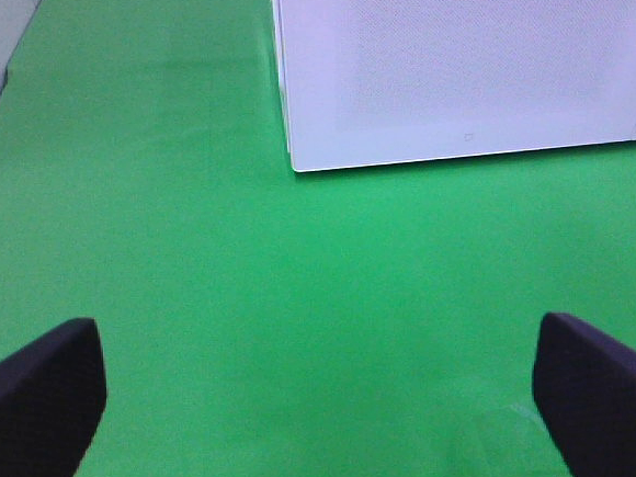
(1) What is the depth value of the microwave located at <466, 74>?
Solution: 18.9 inches
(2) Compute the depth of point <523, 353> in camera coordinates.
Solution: 16.4 inches
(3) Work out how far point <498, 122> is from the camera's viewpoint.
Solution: 20.7 inches
